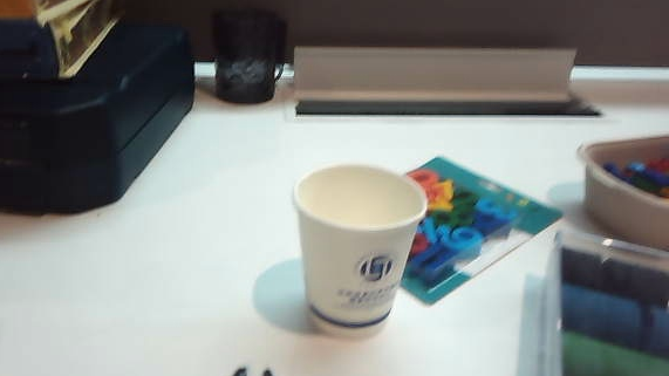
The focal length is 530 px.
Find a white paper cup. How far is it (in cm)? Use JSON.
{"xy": [359, 248], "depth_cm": 27.6}
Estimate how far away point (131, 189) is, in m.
0.464
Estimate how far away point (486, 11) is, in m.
0.696
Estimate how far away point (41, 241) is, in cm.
39.3
